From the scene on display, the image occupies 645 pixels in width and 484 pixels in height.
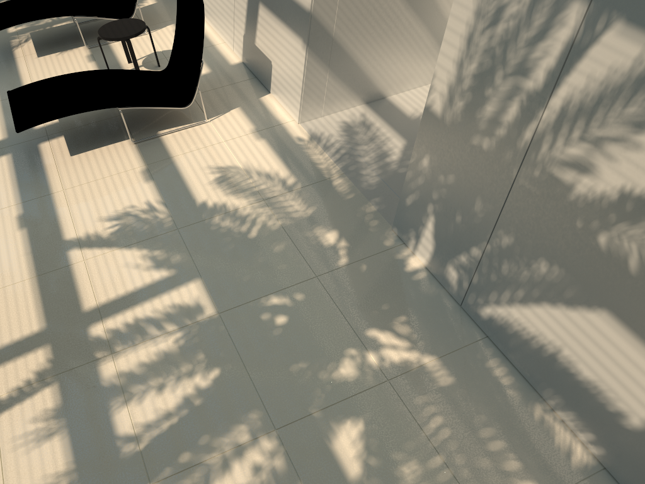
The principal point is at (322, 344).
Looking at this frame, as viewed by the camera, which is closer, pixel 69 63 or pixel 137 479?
pixel 137 479

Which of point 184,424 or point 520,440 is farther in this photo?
point 184,424

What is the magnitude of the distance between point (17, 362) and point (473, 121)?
11.7 ft

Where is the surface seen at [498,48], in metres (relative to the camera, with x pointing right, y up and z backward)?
(1.03, 1.73, -3.21)

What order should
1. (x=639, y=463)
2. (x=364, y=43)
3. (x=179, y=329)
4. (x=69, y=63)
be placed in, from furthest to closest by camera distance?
(x=69, y=63) → (x=364, y=43) → (x=179, y=329) → (x=639, y=463)

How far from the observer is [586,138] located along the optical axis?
9.32 ft

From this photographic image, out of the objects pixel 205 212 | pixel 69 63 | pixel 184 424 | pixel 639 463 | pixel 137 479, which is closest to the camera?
pixel 639 463

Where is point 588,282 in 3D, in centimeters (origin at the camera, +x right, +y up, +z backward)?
(146, 34, -302)

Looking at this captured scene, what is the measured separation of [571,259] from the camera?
3090mm

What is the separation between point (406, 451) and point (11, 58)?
7.51 meters

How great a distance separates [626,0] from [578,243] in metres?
1.14

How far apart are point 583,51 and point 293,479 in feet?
9.07

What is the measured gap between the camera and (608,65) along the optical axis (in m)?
2.65

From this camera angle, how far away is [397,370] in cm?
374

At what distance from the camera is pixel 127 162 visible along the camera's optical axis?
218 inches

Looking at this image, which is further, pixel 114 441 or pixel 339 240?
pixel 339 240

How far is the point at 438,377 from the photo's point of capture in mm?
3682

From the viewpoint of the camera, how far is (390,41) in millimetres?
5608

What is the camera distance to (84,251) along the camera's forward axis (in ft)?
15.5

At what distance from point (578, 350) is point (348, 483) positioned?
5.08ft

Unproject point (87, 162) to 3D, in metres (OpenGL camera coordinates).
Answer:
(-2.39, 1.84, -5.58)

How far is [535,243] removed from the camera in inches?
130

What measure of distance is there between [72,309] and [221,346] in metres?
1.29
